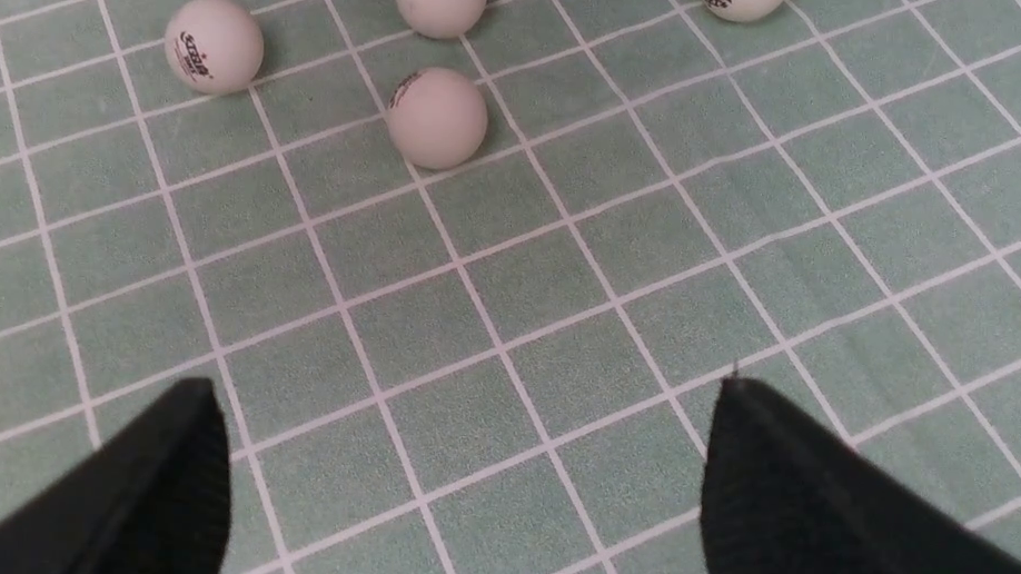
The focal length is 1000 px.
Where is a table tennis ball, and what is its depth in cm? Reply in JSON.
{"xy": [215, 36], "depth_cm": 40.4}
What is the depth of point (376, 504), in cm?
33.8
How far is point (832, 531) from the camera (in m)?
0.09
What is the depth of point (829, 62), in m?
0.44
